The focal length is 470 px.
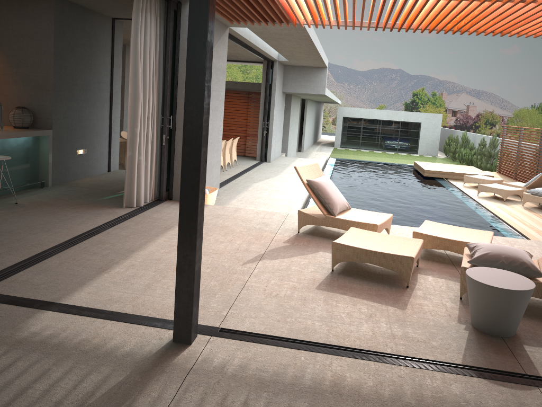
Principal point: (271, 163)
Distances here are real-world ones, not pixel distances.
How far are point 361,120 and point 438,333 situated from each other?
1137 inches

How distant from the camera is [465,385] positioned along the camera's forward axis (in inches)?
107

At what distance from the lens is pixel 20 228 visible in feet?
16.8

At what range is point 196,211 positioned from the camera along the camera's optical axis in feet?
9.34

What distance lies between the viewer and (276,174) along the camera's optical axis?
42.0 ft

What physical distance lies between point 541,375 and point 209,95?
2706 millimetres

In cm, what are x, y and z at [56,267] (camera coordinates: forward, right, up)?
(412, -189, -91)

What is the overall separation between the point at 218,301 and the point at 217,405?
1.31 meters

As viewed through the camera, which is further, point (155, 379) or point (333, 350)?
point (333, 350)

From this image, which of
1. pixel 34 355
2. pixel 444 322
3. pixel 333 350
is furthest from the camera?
pixel 444 322

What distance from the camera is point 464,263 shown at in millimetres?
4155

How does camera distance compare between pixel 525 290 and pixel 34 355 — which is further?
pixel 525 290

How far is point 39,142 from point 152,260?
13.1 feet

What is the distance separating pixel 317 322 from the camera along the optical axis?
344cm

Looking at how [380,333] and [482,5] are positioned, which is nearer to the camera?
[380,333]

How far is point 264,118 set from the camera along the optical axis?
15.1 meters

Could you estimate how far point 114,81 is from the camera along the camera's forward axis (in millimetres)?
9136

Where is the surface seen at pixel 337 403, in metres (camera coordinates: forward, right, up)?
(2.47, 0.35, -1.26)

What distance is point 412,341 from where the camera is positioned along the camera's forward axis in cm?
325

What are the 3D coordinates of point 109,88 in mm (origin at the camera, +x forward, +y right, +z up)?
(8981, -3095, 1447)

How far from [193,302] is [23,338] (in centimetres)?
107

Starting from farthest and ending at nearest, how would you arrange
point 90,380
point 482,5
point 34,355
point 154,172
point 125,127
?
point 125,127 → point 154,172 → point 482,5 → point 34,355 → point 90,380

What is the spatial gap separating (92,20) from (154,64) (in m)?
2.37
